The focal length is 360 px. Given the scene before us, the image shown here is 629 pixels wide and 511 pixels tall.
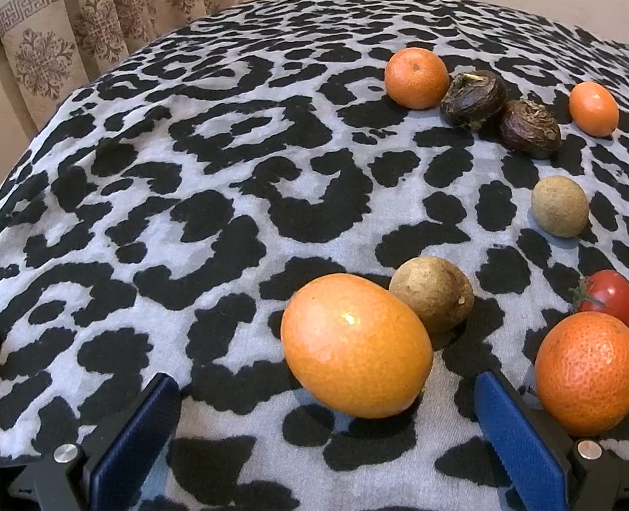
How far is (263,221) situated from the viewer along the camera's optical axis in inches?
6.11

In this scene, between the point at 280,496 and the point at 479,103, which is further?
the point at 479,103

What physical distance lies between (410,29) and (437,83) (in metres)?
0.157

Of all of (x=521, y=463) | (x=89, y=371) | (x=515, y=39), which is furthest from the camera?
(x=515, y=39)

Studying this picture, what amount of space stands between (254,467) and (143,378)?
5.1 centimetres

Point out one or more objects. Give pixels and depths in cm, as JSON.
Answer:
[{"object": "green stem", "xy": [584, 293], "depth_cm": 10.2}, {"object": "tan round fruit", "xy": [560, 206], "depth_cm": 12.7}, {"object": "small orange tangerine", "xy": [415, 78], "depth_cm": 18.6}, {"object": "black-and-white leopard-print cloth", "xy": [224, 166], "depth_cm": 18.3}, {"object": "dark wrinkled brown fruit", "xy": [472, 97], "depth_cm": 17.0}, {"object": "smooth oval orange fruit", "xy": [357, 346], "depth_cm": 8.8}]

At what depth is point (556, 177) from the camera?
0.430ft

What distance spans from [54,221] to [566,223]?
0.259m

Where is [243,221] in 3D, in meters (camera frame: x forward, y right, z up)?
(0.156, -0.031, 0.015)

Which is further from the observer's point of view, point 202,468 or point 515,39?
point 515,39

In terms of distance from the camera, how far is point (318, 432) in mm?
99

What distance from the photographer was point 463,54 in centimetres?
24.4

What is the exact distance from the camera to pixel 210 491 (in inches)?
3.47

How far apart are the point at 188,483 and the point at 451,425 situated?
0.083 metres

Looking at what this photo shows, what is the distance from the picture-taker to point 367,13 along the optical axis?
1.098ft

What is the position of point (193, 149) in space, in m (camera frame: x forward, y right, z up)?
(0.195, -0.070, 0.061)

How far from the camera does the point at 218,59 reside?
10.54 inches

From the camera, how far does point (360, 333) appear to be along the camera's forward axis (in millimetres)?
90
